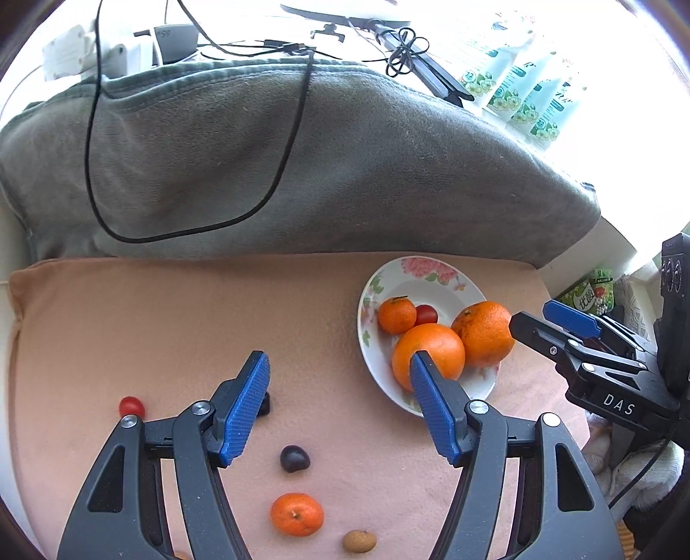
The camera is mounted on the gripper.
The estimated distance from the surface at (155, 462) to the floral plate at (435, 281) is 0.31 metres.
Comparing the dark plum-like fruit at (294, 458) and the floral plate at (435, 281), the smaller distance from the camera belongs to the dark plum-like fruit.
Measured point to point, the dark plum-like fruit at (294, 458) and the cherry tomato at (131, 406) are 0.14 metres apart.
